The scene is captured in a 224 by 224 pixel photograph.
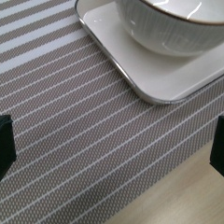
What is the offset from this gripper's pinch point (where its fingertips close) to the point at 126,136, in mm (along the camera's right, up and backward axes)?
(12, -13, -55)

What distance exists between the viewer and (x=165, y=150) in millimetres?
169

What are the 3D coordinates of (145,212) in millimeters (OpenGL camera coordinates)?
(23, -72, -147)

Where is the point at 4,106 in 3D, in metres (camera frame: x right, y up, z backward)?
(-0.092, 0.004, -0.165)

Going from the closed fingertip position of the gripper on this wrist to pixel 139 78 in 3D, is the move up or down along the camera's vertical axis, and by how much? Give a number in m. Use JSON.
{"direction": "up", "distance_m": 0.040}

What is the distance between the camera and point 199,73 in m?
0.206

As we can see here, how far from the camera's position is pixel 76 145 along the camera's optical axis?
0.524 ft

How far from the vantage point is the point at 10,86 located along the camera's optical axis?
0.174 m

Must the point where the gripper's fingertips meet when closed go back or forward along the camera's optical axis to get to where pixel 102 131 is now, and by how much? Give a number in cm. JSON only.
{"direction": "forward", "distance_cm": 5.4}

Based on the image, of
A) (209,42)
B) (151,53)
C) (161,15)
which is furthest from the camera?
(151,53)

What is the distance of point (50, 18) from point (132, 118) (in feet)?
0.466

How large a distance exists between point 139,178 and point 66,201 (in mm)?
57

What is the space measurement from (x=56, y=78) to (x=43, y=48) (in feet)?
0.127

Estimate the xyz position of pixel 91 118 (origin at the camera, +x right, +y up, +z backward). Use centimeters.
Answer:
(-1.7, -0.6, -17.1)

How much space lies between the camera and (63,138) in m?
0.161

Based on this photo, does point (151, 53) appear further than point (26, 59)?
Yes

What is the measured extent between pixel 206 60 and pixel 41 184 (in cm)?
19.4

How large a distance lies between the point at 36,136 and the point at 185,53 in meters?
0.141

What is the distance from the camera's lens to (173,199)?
0.503ft

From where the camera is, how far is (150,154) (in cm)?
16.5

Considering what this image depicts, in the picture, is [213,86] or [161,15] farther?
[213,86]

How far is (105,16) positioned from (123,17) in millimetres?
61

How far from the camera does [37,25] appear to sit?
20.8cm

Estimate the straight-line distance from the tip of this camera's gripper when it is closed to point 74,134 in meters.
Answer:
0.059

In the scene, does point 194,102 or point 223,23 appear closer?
point 223,23

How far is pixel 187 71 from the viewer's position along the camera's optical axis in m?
0.205

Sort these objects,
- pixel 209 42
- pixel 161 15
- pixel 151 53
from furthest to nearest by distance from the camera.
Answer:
pixel 151 53 → pixel 209 42 → pixel 161 15
